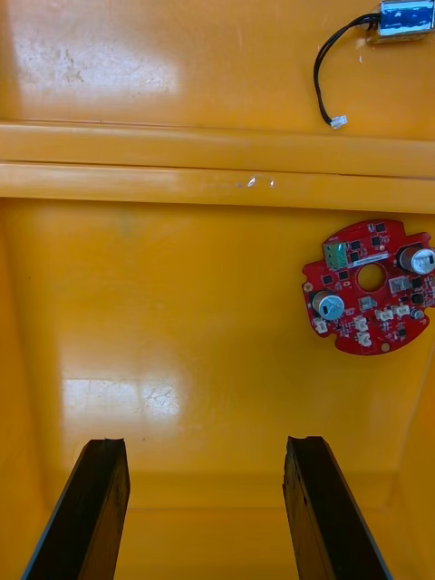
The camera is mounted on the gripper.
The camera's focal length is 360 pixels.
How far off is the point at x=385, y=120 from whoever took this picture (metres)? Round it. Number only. 0.21
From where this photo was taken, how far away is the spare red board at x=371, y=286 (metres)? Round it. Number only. 0.24
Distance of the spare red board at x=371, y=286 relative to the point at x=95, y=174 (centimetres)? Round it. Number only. 19
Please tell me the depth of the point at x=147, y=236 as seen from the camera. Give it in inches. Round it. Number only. 9
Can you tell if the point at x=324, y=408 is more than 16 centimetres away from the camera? yes
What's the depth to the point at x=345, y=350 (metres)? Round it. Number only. 0.24
